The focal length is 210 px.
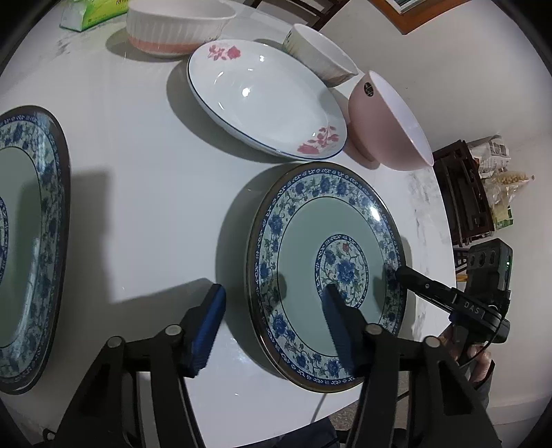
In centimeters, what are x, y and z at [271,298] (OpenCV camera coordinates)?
(-0.2, 4.1, 13.1)

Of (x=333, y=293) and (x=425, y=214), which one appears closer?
(x=333, y=293)

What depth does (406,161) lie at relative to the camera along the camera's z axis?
0.675 feet

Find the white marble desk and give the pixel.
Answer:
[138, 206]

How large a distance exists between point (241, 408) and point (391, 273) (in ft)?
0.67

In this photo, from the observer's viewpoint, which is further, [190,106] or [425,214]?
[425,214]

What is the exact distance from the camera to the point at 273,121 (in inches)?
7.38

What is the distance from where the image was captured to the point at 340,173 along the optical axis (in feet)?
0.62

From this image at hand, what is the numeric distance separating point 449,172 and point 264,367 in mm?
2335

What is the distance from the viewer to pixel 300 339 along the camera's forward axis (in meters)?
0.14

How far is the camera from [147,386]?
0.09 m

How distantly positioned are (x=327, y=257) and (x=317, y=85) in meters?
0.20

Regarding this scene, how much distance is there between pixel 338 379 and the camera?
0.14 meters

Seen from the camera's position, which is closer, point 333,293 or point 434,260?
point 333,293

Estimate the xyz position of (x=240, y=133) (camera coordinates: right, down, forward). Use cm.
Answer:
(-2.3, -6.6, 12.6)

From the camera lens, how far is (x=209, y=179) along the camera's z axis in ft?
0.46

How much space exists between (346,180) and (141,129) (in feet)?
0.61

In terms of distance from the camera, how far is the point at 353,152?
9.93 inches
